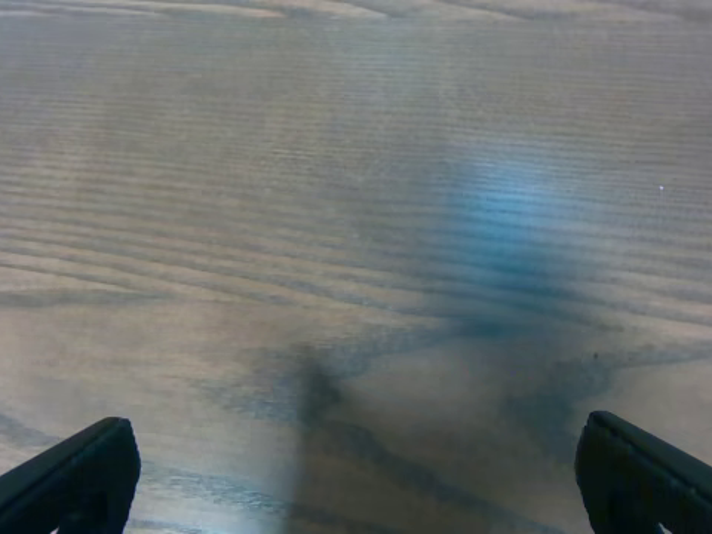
Operator: At what distance from the camera does the spot at (x=399, y=101) appear? Don't use digits.
Robot: Twenty-five centimetres.
Operator: At what distance from the camera does the spot at (x=389, y=83) appear? Don't use digits.
Robot: Twenty-five centimetres.
Operator: At what distance from the camera does the spot at (x=401, y=384) appear? Don't use digits.
Robot: Eighteen centimetres.
Operator: At what distance from the camera does the spot at (x=571, y=184) appear? Don't use digits.
Robot: Twenty-two centimetres.
Operator: At what distance from the camera does the spot at (x=254, y=128) appear? Don't use digits.
Robot: Twenty-five centimetres.
Operator: At what distance from the camera does the spot at (x=143, y=359) appear? Don't use digits.
Robot: Twenty centimetres.
